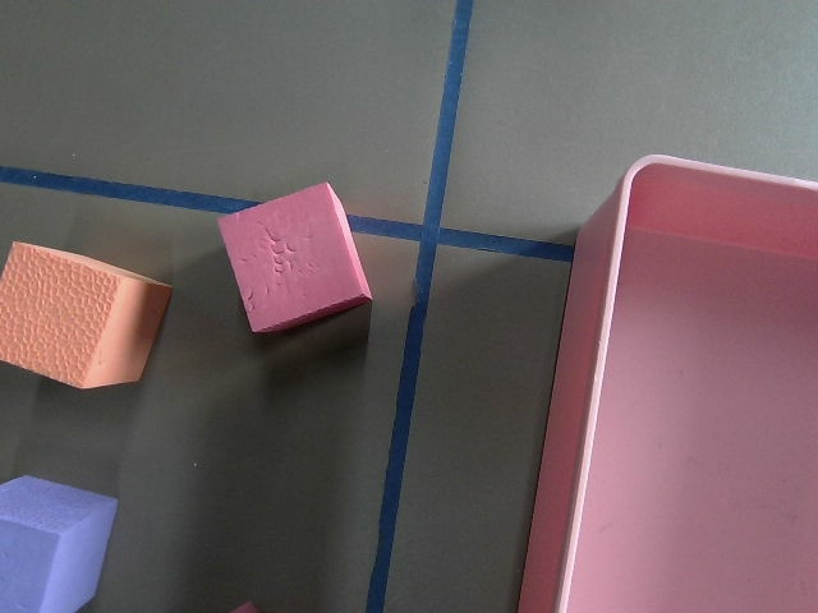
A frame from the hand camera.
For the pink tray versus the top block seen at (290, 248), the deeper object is the pink tray.
